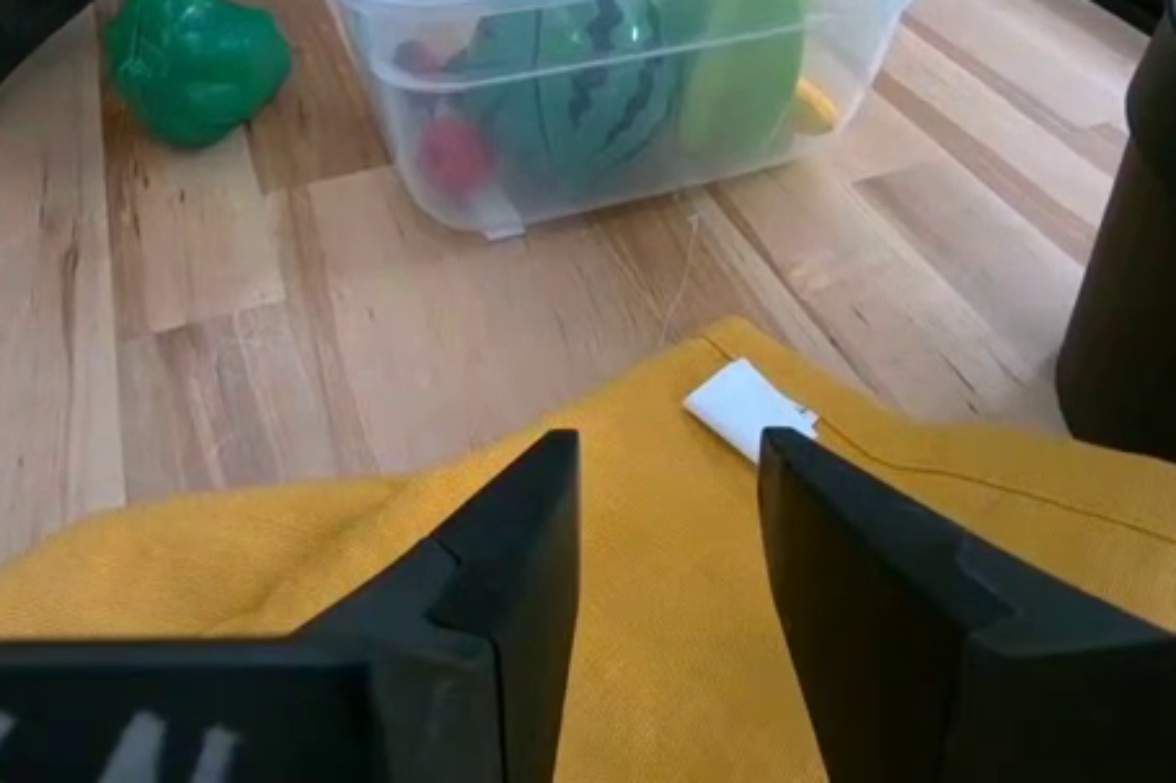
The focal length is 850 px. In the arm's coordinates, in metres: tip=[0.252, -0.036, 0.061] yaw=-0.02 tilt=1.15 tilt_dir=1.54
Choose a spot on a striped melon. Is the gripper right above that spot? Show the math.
Striped melon: pixel (572, 73)
Going straight down, the gripper lands at: (643, 689)
Offset right in the picture ≈ -0.016 m
Offset up in the picture ≈ 0.133 m
Picture right, in the arm's axes = (cos(yaw), sin(yaw)) = (cos(-0.02), sin(-0.02)) = (1.000, -0.020)
Picture up, in the arm's axes = (-sin(yaw), cos(yaw)) = (0.020, 1.000)
Move = offset right × picture right + offset up × picture up = -0.016 × (1.000, -0.020) + 0.133 × (0.020, 1.000) = (-0.013, 0.133) m
Target = tip + move = (0.252, -0.036) + (-0.013, 0.133) = (0.239, 0.097) m
Length of the move = √((-0.013)² + 0.133²) = 0.134 m
Lined up (within 0.02 m)? 0.134 ≥ 0.02, so no
